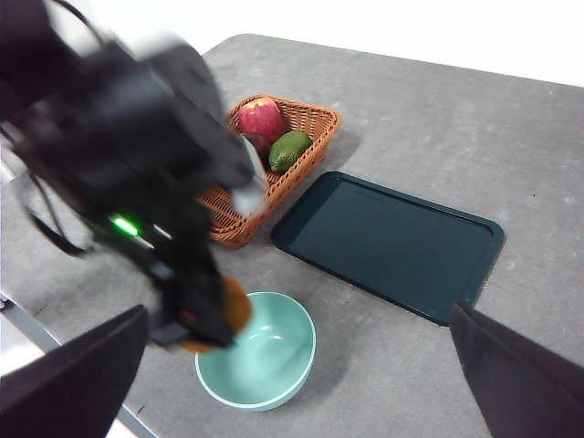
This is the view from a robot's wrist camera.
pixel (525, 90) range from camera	703 mm
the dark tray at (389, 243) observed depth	527 mm
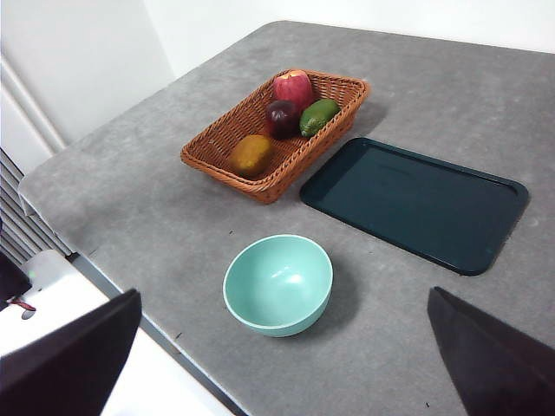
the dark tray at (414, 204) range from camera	520 mm
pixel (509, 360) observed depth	84 mm
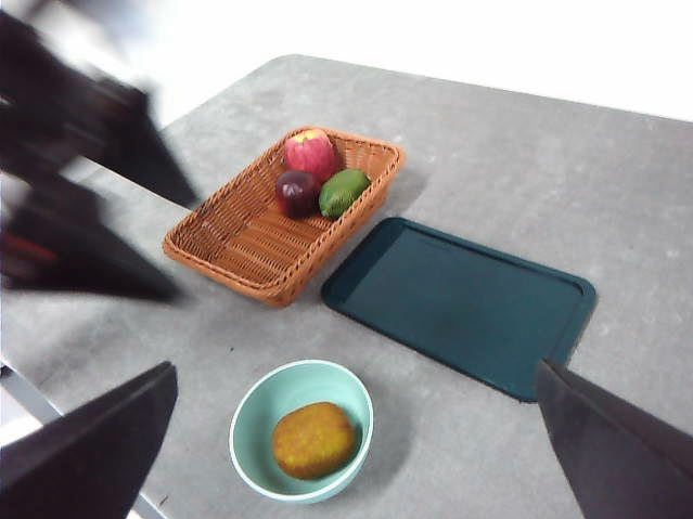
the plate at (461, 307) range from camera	523 mm
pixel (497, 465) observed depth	410 mm
